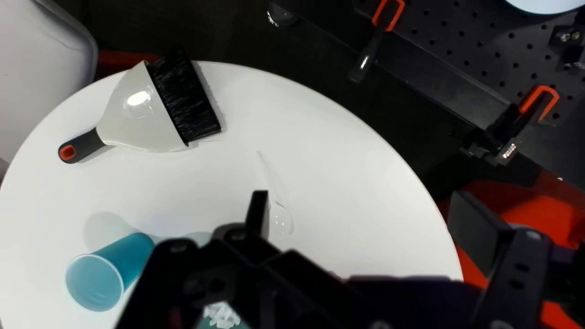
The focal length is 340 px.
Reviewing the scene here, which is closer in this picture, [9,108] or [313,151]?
[313,151]

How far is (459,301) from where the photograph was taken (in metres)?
0.09

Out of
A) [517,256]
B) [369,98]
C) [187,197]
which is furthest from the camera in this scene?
[369,98]

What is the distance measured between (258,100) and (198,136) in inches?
4.58

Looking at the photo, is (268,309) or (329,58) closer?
(268,309)

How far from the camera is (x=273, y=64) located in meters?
1.35

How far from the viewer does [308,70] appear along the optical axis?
1323 mm

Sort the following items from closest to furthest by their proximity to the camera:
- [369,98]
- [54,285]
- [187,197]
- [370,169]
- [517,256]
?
[517,256]
[370,169]
[187,197]
[54,285]
[369,98]

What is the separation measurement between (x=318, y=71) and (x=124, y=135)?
0.91 metres

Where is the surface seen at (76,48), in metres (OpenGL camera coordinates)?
(-0.583, 0.316, -0.898)

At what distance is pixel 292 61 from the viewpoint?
133.0 centimetres

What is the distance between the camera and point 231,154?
0.56m

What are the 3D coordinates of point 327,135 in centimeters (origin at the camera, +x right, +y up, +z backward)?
(5.1, 4.8, -52.3)

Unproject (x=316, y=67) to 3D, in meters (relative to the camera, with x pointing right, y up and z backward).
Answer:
(0.084, 0.388, -1.316)

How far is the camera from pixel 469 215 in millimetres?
142

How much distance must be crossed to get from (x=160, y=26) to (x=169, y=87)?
1.04 metres

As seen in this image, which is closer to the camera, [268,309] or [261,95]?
[268,309]

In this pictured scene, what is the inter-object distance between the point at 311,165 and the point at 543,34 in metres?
0.41

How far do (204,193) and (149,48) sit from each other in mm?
1102

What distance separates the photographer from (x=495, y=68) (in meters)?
0.53

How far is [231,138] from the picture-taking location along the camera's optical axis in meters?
0.55

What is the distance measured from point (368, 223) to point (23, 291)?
70.9 cm

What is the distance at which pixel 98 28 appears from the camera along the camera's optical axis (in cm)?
142.2
